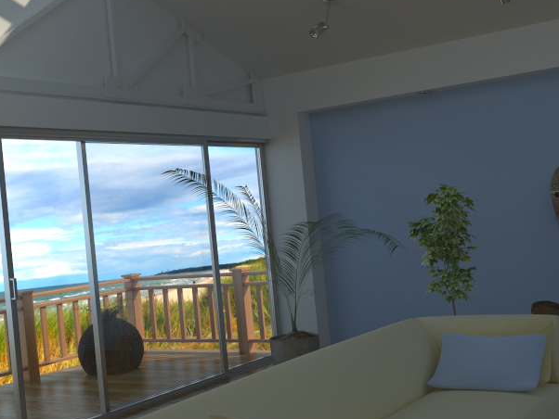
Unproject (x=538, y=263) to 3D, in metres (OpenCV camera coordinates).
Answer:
(2.03, 0.43, 6.40)

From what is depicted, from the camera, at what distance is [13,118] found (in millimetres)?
5186

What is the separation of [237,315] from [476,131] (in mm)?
2542

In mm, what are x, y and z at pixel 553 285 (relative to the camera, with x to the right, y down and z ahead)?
(2137, 590, 6343)

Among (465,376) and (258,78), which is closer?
(465,376)

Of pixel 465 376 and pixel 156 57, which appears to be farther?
pixel 156 57

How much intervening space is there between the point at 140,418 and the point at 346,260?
4.70 m

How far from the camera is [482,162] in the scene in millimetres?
6620

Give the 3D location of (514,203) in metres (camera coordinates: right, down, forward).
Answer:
(1.87, -0.05, 6.49)

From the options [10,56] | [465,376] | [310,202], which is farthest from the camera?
[310,202]

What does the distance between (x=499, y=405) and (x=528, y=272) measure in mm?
3034

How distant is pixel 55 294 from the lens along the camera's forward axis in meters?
5.43

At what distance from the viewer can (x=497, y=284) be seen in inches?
260

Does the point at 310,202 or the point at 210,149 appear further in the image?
the point at 310,202

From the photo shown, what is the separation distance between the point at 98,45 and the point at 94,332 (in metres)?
2.04

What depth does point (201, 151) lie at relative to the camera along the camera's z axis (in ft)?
22.3

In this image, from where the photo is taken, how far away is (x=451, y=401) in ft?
12.4

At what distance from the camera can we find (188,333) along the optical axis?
6476 millimetres

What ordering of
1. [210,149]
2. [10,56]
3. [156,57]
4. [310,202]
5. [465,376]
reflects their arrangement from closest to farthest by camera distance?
[465,376], [10,56], [156,57], [210,149], [310,202]

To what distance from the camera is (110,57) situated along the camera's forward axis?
607 centimetres

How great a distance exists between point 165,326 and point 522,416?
3.37m

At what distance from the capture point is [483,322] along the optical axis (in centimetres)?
431

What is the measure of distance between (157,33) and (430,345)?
3.50 metres
